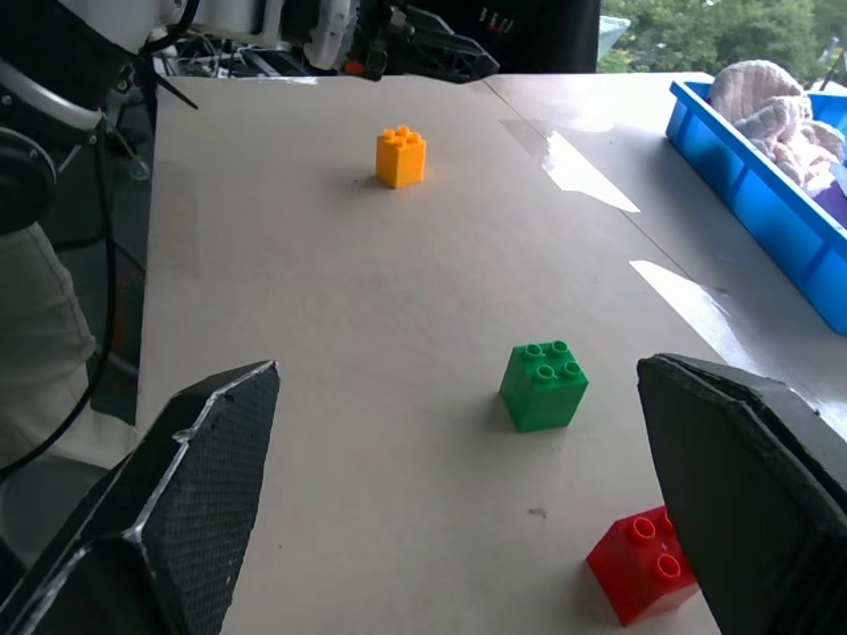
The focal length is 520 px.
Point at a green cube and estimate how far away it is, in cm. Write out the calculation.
Pixel: (541, 385)
Opposite edges: (537, 343), (550, 427)
Span in the image = sqrt((550 - 537)**2 + (427 - 343)**2) = 85 px
Physical span ~ 4.4 cm
Depth = focal length * physical span / span in the image = 520 * 4.4 / 85 = 26.9 cm
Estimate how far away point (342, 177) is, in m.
0.431
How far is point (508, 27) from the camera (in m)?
0.785
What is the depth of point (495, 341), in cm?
31.3
